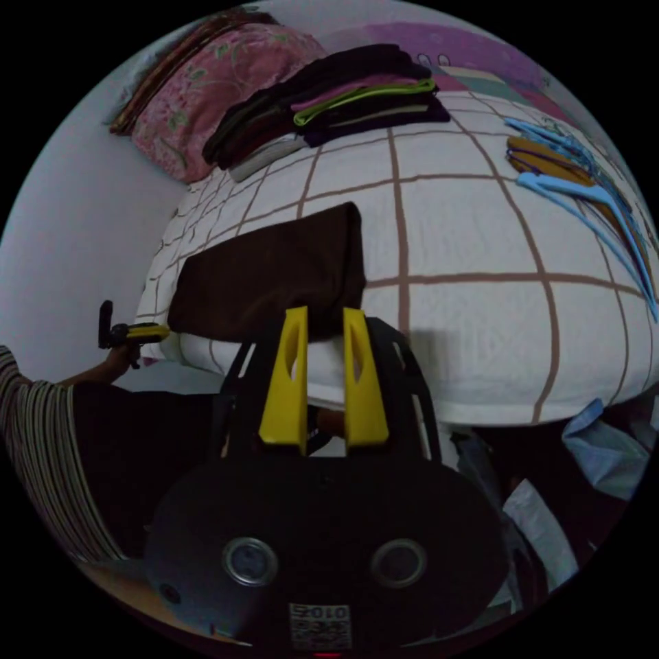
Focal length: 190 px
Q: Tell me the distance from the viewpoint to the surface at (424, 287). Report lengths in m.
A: about 0.279 m
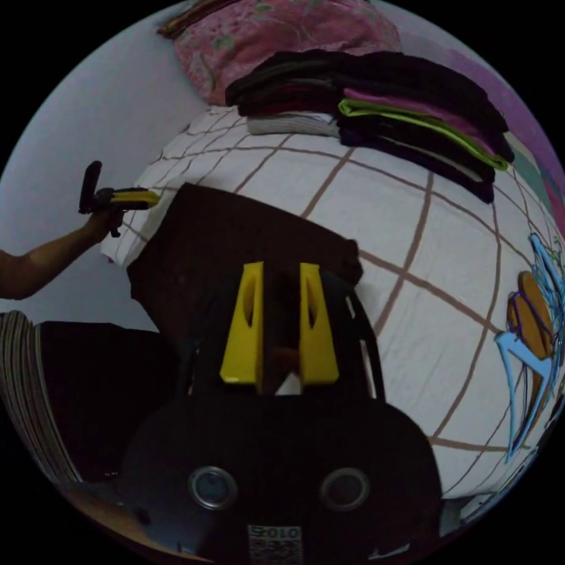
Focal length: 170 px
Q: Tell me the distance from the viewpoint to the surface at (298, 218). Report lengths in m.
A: about 0.390 m
